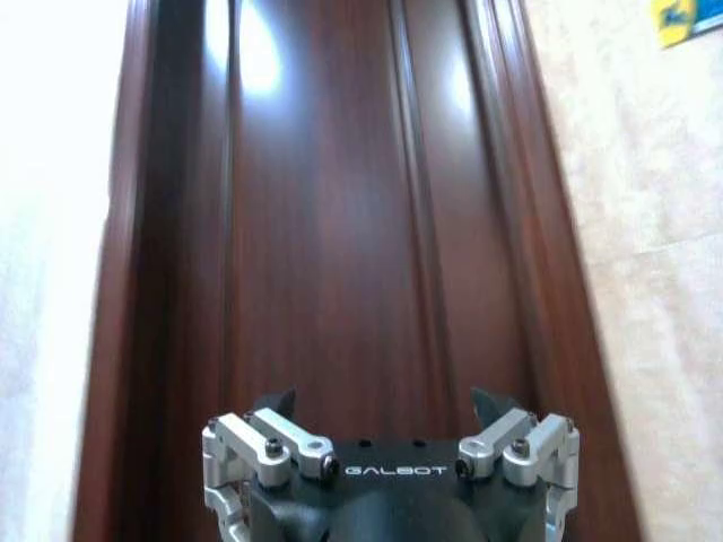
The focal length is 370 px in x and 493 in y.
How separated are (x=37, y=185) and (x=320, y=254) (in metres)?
0.730

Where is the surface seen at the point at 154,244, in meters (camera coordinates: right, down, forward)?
(-0.443, -0.048, 0.769)

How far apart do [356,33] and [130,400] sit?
2.309ft

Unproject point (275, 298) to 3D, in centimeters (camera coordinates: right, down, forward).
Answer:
(-17.5, 3.3, 71.0)

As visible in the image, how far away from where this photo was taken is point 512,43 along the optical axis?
0.549m

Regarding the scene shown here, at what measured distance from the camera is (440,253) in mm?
626

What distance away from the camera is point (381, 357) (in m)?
0.625

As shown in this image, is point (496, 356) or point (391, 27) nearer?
point (496, 356)

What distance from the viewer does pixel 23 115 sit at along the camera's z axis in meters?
0.925

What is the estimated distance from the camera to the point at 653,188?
47.0 centimetres

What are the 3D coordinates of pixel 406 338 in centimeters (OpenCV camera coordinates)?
(6.7, 7.9, 61.8)

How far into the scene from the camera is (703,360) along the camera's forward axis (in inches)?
16.37

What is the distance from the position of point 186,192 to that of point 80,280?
252 mm

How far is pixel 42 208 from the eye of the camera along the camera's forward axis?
0.855 m

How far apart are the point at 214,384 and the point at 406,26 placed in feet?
2.147

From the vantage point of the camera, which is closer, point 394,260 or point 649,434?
point 649,434

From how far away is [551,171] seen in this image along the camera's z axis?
0.494 metres

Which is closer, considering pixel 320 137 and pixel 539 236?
pixel 539 236

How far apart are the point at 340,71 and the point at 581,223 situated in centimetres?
52.1

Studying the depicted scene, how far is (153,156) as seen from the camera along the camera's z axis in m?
0.803

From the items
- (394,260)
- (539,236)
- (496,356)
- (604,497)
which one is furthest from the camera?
(394,260)

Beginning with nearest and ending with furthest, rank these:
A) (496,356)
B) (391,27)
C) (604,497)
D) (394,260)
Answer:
(604,497) → (496,356) → (394,260) → (391,27)

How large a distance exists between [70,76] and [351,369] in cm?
92.2
